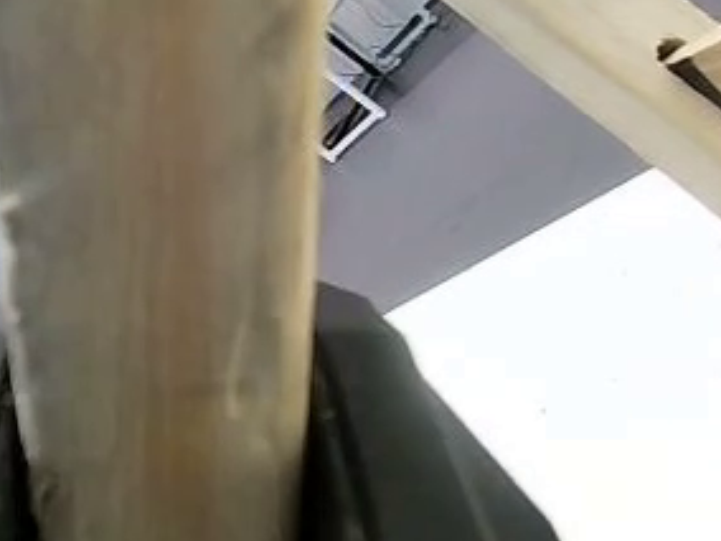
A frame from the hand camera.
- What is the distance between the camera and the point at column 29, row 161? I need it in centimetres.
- around 5.1 cm
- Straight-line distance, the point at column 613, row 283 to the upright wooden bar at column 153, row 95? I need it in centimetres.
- around 43.8 cm
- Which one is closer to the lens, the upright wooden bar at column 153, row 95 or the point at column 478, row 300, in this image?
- the upright wooden bar at column 153, row 95
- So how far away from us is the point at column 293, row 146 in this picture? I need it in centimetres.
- around 5.6 cm
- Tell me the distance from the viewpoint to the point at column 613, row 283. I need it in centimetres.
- around 46.4 cm
